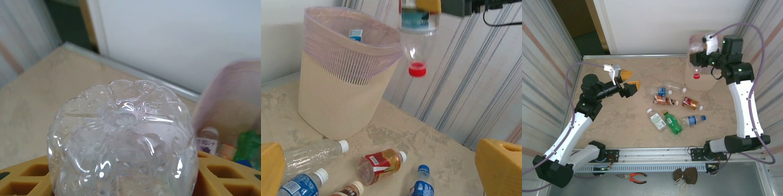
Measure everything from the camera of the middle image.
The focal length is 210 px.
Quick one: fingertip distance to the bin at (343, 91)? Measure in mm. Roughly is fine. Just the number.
413
